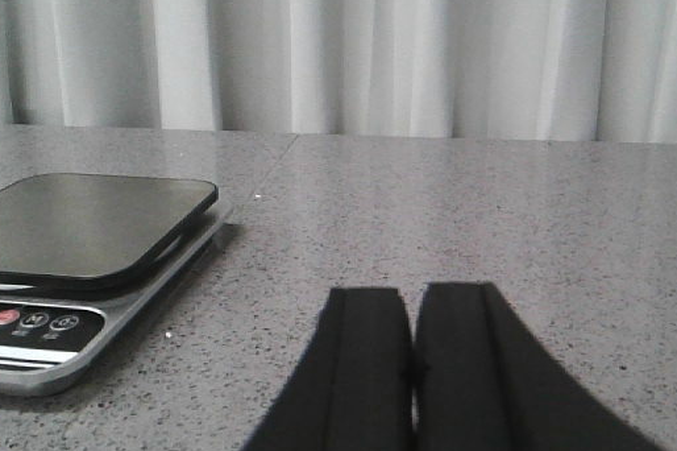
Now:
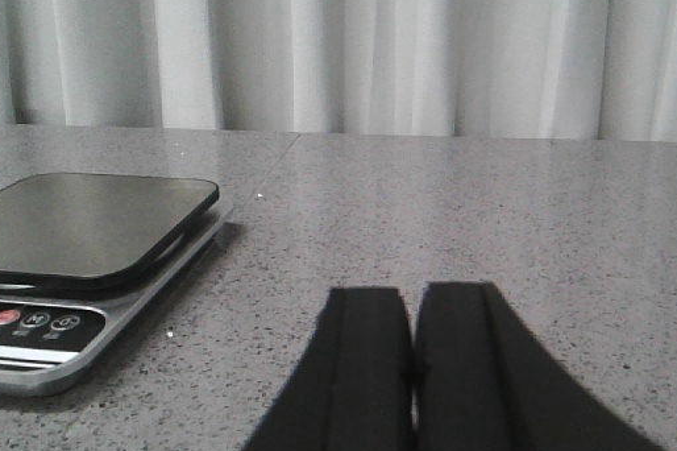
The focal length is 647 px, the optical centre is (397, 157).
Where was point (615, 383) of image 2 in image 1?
[612, 383]
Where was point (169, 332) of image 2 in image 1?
[167, 333]
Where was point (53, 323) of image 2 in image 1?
[52, 323]
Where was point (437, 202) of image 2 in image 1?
[435, 203]
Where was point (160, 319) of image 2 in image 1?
[158, 320]
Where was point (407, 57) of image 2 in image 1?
[406, 58]
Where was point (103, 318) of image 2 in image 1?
[102, 318]
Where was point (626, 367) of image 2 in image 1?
[622, 368]
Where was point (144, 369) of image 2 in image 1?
[142, 370]
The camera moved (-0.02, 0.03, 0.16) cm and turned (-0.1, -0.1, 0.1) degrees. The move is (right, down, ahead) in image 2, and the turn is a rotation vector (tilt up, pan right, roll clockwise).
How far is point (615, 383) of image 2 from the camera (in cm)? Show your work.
Match in image 1: (612, 383)
Lens distortion: small
Corrected for the turn = (612, 383) rotated by (0.1, 0.1, -0.1) degrees = (614, 381)
Disparity in y = 381 - 383 = -2 px, too small to triangulate
Depth by eye ~ 31.0 cm
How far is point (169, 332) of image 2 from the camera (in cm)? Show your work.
Match in image 1: (167, 333)
Lens distortion: small
Corrected for the turn = (167, 333) rotated by (0.1, 0.1, -0.1) degrees = (169, 332)
Disparity in x = 169 - 169 = 0 px, too small to triangulate
Depth by eye ~ 33.9 cm
